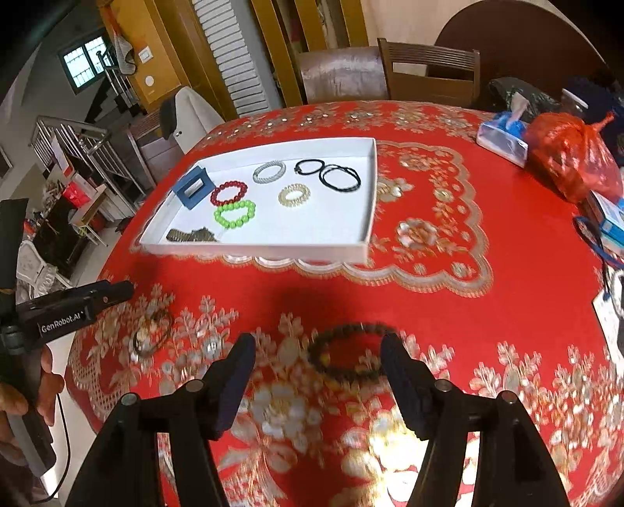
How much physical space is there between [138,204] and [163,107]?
5.168 feet

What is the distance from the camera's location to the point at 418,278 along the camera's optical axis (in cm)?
21.8

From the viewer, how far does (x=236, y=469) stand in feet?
0.51

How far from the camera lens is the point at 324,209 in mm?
287

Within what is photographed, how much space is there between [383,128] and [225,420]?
1.606 ft

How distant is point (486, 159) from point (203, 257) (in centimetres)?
47.0

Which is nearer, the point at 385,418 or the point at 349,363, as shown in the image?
the point at 385,418

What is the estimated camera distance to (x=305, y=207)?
0.971 feet

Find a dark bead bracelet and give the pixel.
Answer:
[351, 351]

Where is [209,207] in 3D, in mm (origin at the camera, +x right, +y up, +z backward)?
(-168, 111, -348)

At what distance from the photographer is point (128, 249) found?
0.36 m

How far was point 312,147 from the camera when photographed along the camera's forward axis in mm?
344

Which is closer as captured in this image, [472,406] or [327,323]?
[472,406]

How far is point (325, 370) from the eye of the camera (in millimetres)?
192

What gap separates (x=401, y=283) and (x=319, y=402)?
5.16 inches

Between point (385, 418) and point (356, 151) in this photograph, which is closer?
point (385, 418)

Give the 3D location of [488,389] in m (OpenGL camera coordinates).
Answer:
(0.148, -0.095, -0.148)

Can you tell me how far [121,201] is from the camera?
179.6cm
